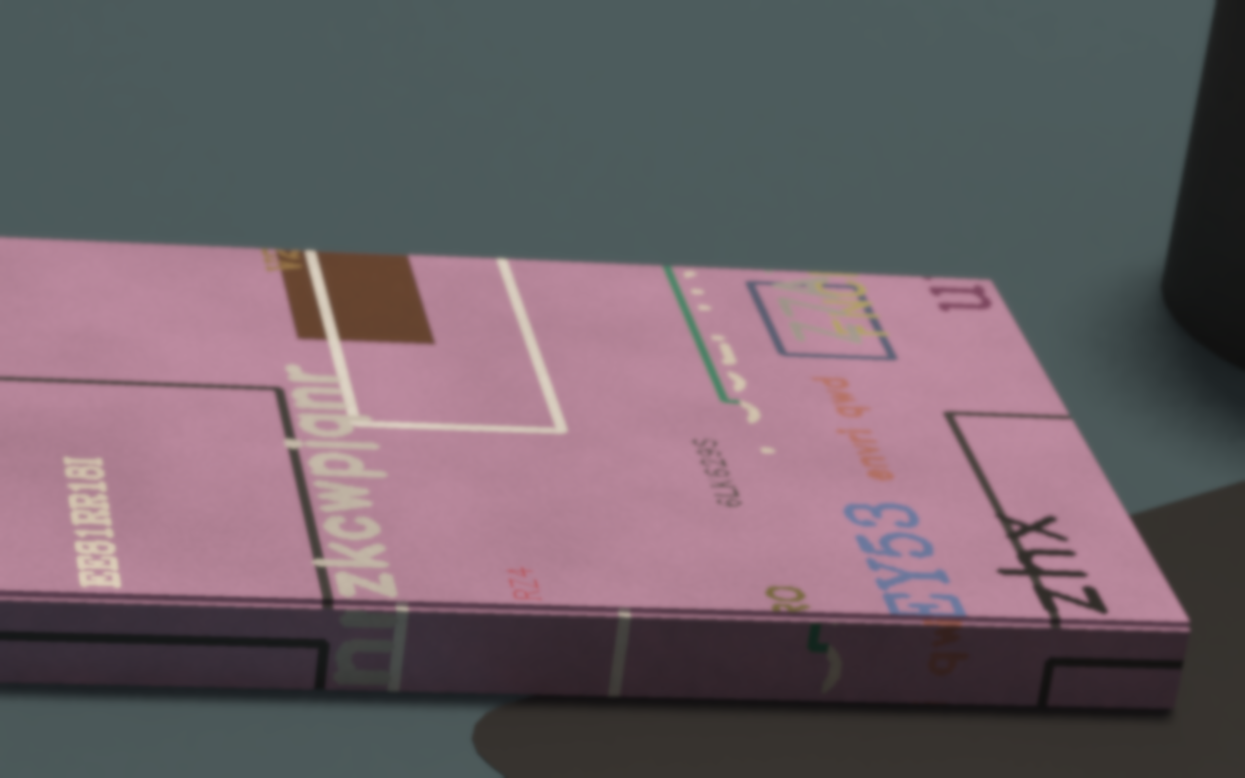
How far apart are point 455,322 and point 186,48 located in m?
0.15

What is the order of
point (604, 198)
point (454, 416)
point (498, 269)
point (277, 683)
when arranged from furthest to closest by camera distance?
point (604, 198)
point (498, 269)
point (454, 416)
point (277, 683)

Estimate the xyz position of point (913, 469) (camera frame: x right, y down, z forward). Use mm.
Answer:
(44, 12, 673)

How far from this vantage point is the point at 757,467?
2.187 feet

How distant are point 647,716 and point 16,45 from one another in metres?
0.25

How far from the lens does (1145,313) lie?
77.3cm

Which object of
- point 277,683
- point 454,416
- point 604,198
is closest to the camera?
point 277,683

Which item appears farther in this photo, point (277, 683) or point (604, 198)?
point (604, 198)

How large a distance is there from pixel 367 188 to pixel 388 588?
175 millimetres

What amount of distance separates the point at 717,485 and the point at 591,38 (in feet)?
0.72

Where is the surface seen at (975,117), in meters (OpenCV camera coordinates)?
(0.067, -0.052, 0.848)

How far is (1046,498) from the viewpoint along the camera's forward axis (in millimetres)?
669

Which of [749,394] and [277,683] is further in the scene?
[749,394]

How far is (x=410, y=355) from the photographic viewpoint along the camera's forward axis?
2.254 ft

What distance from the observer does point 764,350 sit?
0.70m

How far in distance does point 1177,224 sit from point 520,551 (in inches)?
7.33

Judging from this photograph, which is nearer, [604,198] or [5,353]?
[5,353]

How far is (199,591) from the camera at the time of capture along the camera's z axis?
0.61m

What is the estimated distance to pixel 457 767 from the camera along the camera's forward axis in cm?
60.3

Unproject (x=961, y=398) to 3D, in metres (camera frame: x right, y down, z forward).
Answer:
(0.053, 0.001, 0.698)

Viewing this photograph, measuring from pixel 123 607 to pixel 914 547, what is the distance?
11.9 centimetres

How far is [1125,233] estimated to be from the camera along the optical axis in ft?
2.64

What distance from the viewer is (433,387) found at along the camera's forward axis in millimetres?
678
